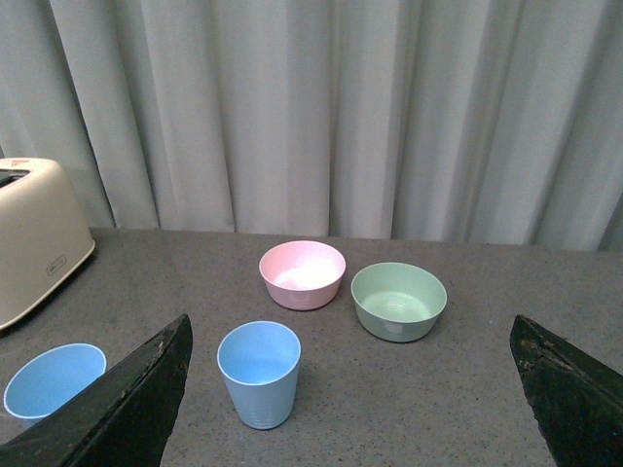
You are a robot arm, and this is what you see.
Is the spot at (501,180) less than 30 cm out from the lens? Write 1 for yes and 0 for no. 0
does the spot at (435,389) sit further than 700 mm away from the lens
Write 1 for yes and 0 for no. 0
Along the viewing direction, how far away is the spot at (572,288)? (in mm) I'd estimate 569 mm.
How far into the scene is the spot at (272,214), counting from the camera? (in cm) Approximately 69.4 cm.
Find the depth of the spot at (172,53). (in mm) The camera is 543 mm from the spot at (172,53).
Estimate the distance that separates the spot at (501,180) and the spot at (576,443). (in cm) That's roughly 66.2 cm.
